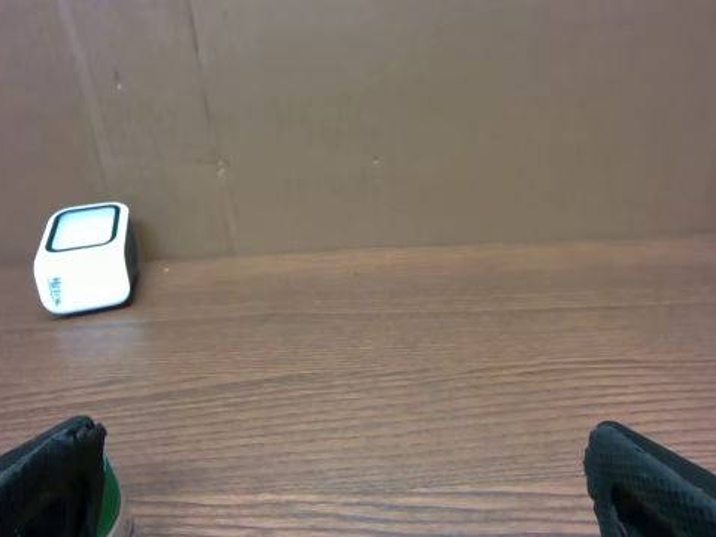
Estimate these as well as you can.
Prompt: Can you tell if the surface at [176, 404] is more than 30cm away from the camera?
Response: Yes.

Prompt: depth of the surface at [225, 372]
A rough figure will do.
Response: 42cm.

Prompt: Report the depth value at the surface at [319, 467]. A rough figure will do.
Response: 32cm.

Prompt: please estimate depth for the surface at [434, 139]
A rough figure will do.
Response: 58cm.

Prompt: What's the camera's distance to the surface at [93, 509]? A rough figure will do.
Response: 9cm.

